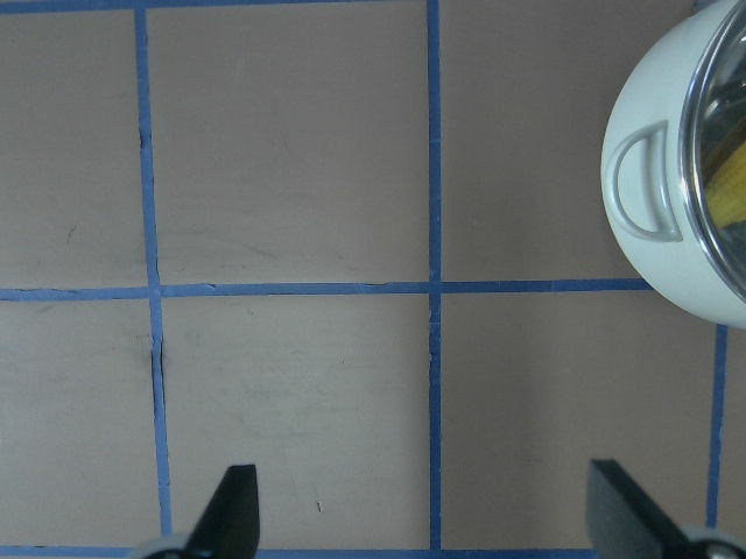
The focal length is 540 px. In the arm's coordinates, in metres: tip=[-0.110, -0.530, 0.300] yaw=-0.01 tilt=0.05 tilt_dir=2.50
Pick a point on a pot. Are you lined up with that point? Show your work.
Pot: pixel (664, 198)
Going straight down, the gripper lands at: (404, 322)
Error right in the image ≈ 0.154 m
Error up in the image ≈ 0.092 m
Image right, in the arm's axes = (cos(yaw), sin(yaw)) = (cos(-0.01), sin(-0.01)) = (1.000, -0.010)
Image up, in the arm's axes = (-sin(yaw), cos(yaw)) = (0.010, 1.000)
Move = error right * image right + error up * image up = 0.154 * (1.000, -0.010) + 0.092 * (0.010, 1.000) = (0.155, 0.090) m
Target = tip + move = (-0.110, -0.530) + (0.155, 0.090) = (0.045, -0.440) m
Distance to move = sqrt(0.155^2 + 0.090^2) = 0.179 m
Lined up (within 0.02 m)? 0.179 >= 0.02, so no
